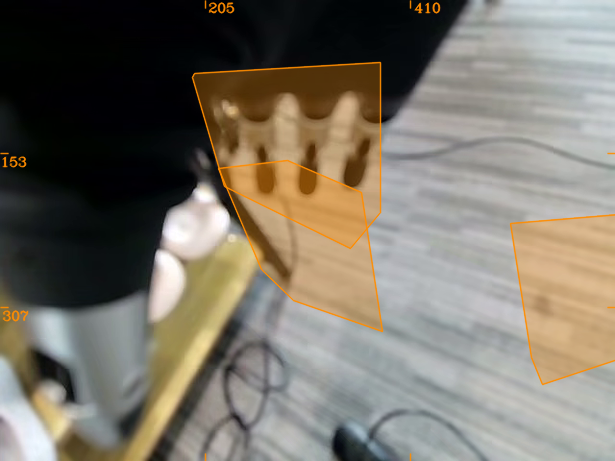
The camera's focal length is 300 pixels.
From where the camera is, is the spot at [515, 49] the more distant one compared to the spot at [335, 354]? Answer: yes
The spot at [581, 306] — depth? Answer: That's 52.6 centimeters.
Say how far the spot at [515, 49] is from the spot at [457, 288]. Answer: 74.6 centimeters
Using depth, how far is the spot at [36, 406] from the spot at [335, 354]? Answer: That's roughly 46.1 centimeters.
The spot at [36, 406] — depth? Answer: Somewhere near 36.5 centimeters.
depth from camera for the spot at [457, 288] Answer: Roughly 59.7 centimeters.
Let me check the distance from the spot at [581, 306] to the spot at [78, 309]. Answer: The distance is about 72.3 centimeters.
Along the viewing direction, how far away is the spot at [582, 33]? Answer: That's 81.3 centimeters.
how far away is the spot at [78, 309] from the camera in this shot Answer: Approximately 6.2 centimeters.
